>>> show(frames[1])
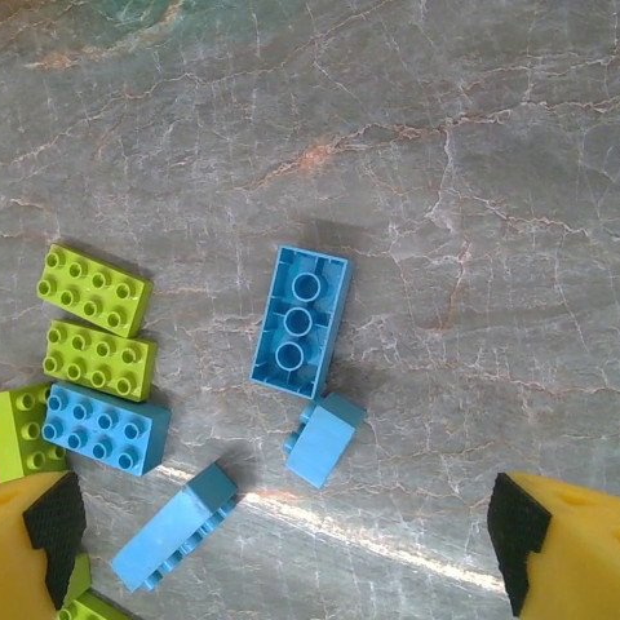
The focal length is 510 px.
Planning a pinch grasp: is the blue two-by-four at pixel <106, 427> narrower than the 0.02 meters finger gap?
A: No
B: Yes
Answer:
A
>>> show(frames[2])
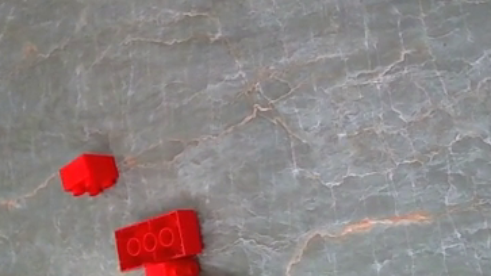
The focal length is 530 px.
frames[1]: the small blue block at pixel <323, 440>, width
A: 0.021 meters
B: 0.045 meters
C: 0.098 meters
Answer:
A
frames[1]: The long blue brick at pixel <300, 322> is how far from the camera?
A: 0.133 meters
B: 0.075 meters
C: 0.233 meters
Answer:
C
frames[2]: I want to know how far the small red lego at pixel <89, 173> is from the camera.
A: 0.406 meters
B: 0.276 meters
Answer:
A
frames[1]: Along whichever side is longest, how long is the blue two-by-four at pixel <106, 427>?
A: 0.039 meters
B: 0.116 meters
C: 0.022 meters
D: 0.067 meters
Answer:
D
